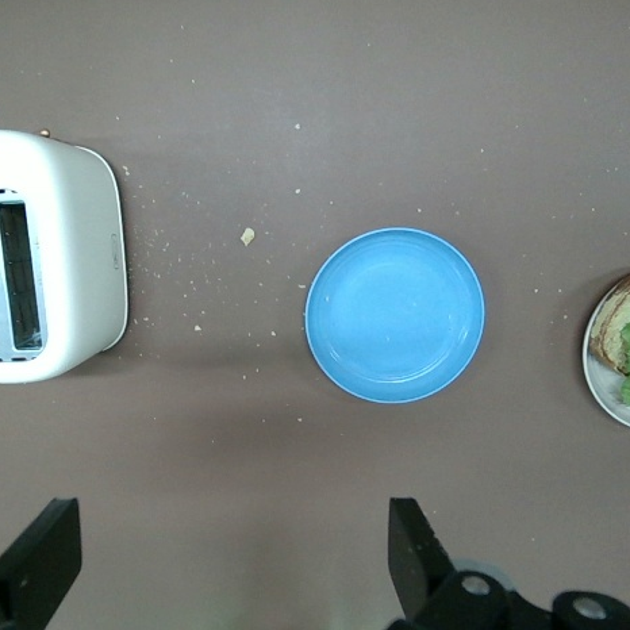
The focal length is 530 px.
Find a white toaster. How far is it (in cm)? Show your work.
Location: (19, 207)
Edge pixels: (12, 132), (35, 379)
Size in pixels = √((35 - 12)² + (379 - 132)²) = 248 px
Actual size ≈ 21.2 cm
Distance = focal length × actual size / size in pixels = 530 × 21.2 / 248 = 45.3 cm
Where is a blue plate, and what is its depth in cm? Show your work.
Location: (395, 299)
Edge pixels: (306, 315), (483, 315)
Size in pixels = 483 - 306 = 177 px
Actual size ≈ 19.7 cm
Distance = focal length × actual size / size in pixels = 530 × 19.7 / 177 = 59.0 cm
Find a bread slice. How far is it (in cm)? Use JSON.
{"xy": [626, 306], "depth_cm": 54.9}
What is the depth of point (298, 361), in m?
0.617
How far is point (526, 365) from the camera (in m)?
0.607
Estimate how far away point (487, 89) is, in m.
0.557
